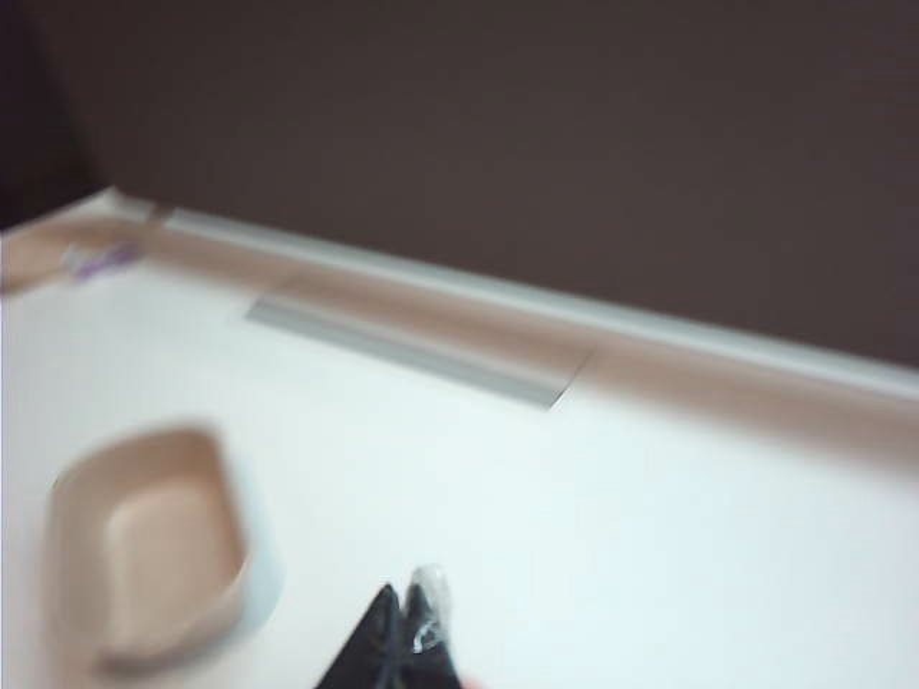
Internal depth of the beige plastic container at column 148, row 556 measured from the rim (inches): 1.6
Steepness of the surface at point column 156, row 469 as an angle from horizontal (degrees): 67
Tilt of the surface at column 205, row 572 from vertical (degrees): 88
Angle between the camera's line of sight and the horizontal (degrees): 33
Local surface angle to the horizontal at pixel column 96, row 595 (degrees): 61
